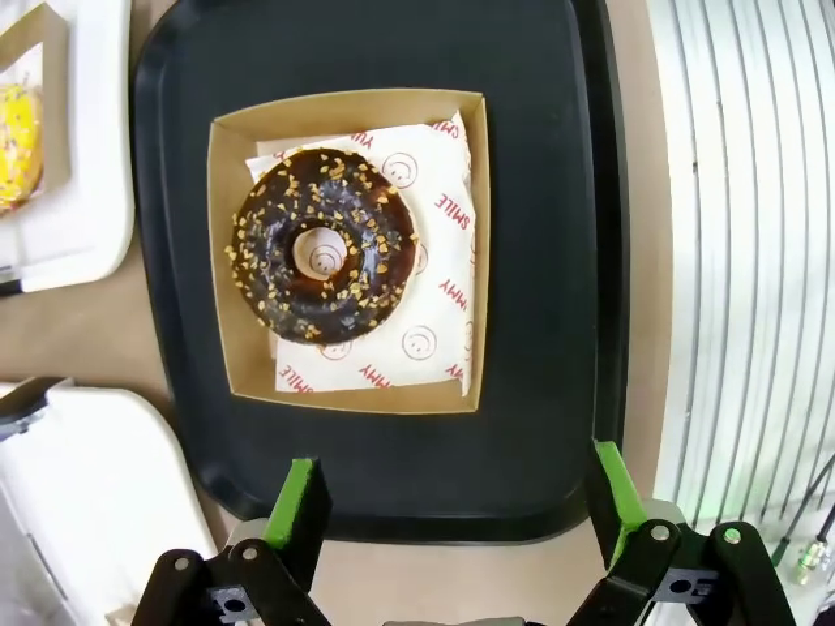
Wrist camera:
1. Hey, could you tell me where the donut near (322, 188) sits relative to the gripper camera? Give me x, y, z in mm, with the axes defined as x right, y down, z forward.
[-42, -59, 205]
